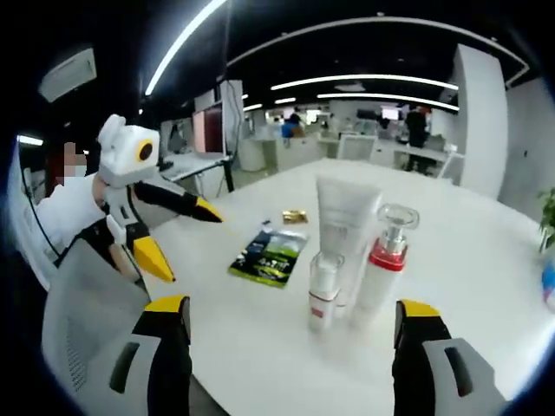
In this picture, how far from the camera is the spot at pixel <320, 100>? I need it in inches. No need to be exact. The camera is 169 in from the spot at pixel <320, 100>.
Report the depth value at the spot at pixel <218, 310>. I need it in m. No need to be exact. The spot at pixel <218, 310> sits about 0.24 m away.
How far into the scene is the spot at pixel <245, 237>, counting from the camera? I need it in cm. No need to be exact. Around 42 cm.
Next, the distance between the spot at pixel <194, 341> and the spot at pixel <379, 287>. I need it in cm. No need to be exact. Approximately 25 cm.
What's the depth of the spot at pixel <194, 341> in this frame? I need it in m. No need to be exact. Around 0.19 m.
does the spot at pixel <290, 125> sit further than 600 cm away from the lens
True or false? False
